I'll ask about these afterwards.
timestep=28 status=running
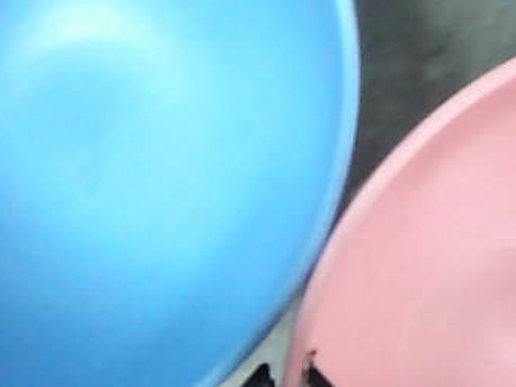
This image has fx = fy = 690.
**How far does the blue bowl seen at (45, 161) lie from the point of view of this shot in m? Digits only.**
0.198

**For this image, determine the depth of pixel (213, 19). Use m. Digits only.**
0.180

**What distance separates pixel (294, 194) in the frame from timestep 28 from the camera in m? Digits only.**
0.154

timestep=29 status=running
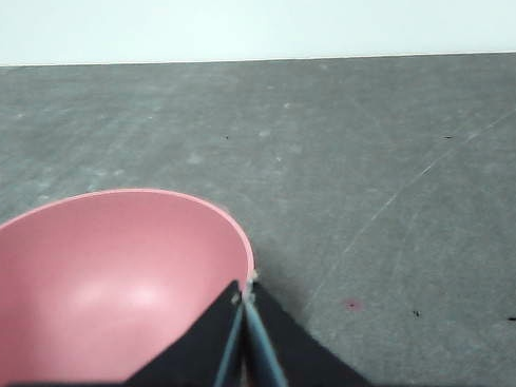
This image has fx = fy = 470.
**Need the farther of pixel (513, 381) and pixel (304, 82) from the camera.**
pixel (304, 82)

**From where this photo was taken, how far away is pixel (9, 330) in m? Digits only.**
0.223

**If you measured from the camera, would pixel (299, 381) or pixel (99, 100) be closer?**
pixel (299, 381)

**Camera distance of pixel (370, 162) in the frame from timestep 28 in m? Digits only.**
0.206

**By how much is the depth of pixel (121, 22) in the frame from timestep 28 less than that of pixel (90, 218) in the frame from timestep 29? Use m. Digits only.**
0.067

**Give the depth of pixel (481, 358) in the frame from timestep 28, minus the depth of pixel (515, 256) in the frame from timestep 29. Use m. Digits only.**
-0.151

